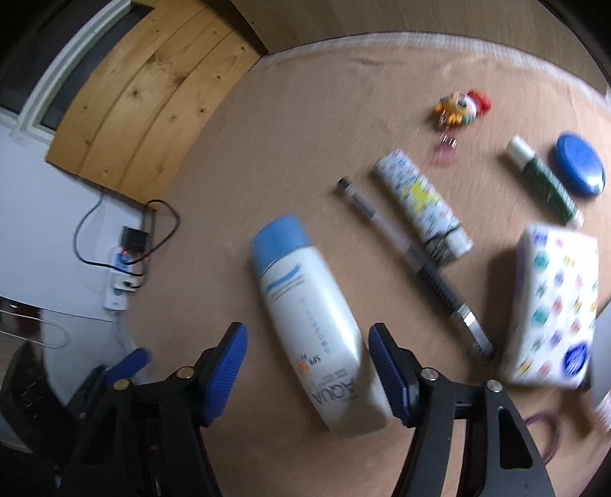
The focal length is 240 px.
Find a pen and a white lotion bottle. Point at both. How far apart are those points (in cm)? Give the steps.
Pen: pixel (412, 264), depth ≈ 12.8 cm
White lotion bottle: pixel (309, 317), depth ≈ 12.0 cm
Gap across the image ≈ 6.6 cm
Depth gap = 12.8 − 12.0 = 0.8 cm
Distance = √(gap across the image² + depth gap²) = √(6.6² + 0.8²) = 6.6 cm
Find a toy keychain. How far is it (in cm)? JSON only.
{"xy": [462, 107], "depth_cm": 11.0}
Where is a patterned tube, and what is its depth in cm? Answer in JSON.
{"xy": [420, 207], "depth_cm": 12.3}
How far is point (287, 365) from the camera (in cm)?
15.5
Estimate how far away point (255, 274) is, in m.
0.188
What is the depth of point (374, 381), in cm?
10.7
